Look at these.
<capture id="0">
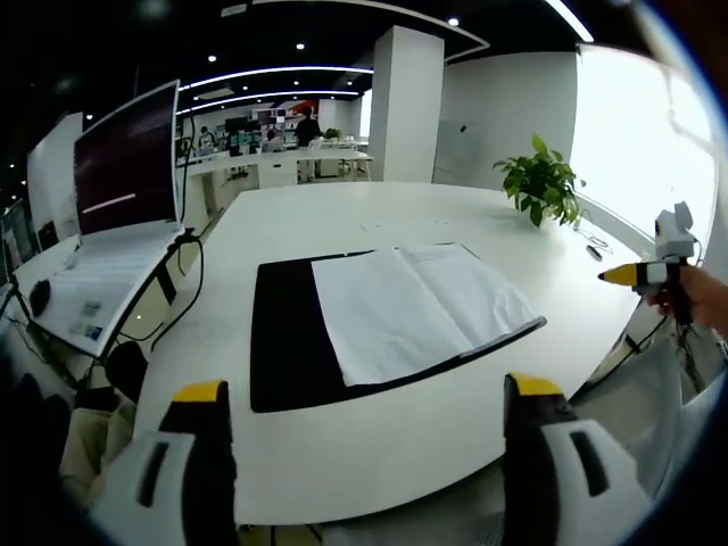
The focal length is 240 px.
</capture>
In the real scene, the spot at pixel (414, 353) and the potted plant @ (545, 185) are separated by 85.4 cm, point to point.
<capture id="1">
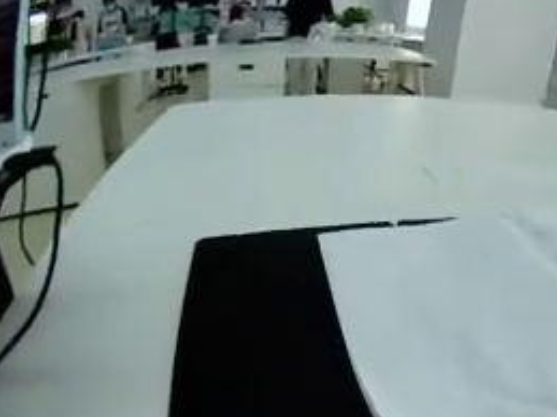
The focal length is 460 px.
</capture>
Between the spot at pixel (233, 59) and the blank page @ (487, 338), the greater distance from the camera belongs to the spot at pixel (233, 59).
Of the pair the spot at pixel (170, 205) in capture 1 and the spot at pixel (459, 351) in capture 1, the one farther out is the spot at pixel (170, 205) in capture 1.
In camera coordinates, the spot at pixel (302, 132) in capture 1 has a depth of 74.9 cm.
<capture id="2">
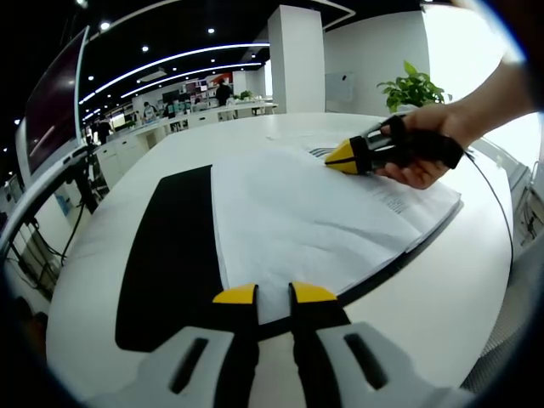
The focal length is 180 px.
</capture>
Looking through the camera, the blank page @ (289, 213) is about 19.0 cm away.
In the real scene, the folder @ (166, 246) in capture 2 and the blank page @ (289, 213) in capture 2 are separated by 13.9 cm, point to point.
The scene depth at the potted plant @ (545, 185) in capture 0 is 68.5 cm.
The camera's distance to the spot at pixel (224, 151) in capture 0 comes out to 418.7 cm.
